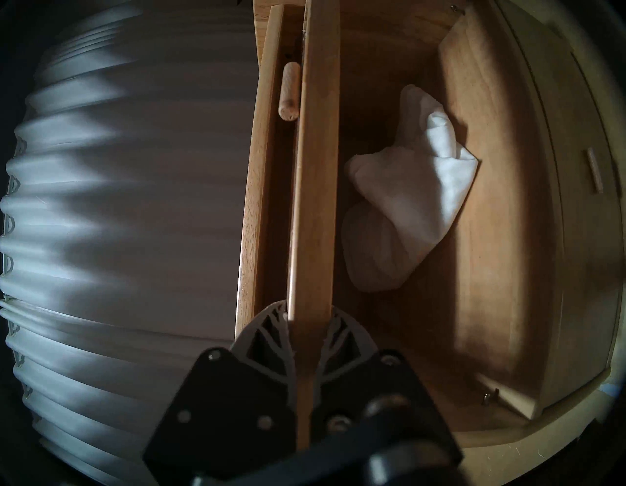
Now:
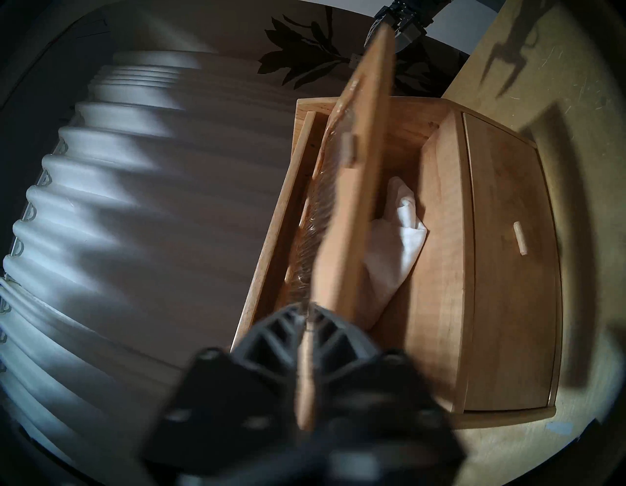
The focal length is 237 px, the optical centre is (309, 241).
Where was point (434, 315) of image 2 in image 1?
[502, 285]
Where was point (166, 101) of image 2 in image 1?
[111, 59]
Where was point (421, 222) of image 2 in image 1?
[464, 148]
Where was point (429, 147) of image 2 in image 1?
[457, 40]
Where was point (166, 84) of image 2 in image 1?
[108, 42]
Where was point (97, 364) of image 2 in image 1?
[115, 354]
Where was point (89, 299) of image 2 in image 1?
[88, 292]
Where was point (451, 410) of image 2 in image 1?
[531, 412]
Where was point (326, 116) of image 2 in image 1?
[300, 8]
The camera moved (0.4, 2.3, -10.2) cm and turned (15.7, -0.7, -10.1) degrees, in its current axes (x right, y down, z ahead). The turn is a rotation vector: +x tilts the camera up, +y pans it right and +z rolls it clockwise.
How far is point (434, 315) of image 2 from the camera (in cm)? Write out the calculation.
In image 1: (502, 285)
Lens distortion: too large to triangulate
Depth by eye ~ 24.8 cm
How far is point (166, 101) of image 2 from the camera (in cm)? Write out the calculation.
In image 1: (111, 59)
Lens distortion: too large to triangulate
Depth by eye ~ 136.0 cm
